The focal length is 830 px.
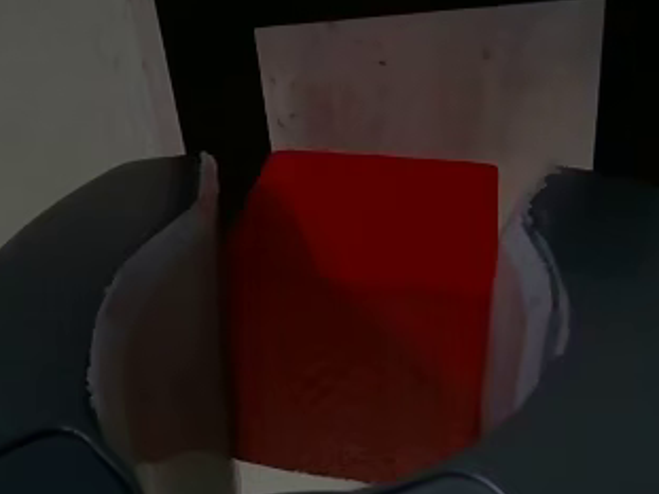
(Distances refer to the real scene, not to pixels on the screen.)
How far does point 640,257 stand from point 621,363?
0.02 metres

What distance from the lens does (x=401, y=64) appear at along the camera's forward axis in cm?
15.7

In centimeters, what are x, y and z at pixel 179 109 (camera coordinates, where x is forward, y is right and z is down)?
(16.6, -3.1, -2.8)

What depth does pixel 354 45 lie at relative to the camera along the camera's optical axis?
156 mm

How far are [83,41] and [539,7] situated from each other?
0.09 meters

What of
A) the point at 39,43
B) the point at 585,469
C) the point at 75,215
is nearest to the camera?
the point at 585,469

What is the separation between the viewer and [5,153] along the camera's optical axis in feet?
0.58

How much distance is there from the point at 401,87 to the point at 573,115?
32 mm

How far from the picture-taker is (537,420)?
7.2 centimetres

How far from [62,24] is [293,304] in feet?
0.27

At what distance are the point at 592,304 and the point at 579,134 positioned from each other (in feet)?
0.28

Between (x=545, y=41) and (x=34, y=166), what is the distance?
0.11 m

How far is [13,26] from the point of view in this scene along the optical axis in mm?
159

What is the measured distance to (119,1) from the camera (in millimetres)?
155

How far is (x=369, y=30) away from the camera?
15.4 cm

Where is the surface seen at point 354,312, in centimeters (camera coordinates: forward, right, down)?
(11.5, 0.3, 0.9)

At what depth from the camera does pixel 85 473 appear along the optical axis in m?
0.07

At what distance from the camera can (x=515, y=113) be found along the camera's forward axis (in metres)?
0.16

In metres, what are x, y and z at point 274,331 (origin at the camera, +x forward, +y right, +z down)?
(0.117, -0.008, 0.012)

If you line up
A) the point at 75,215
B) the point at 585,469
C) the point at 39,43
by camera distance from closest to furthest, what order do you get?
the point at 585,469
the point at 75,215
the point at 39,43

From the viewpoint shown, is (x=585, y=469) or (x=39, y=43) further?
(x=39, y=43)

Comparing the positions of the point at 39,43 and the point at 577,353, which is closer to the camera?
the point at 577,353
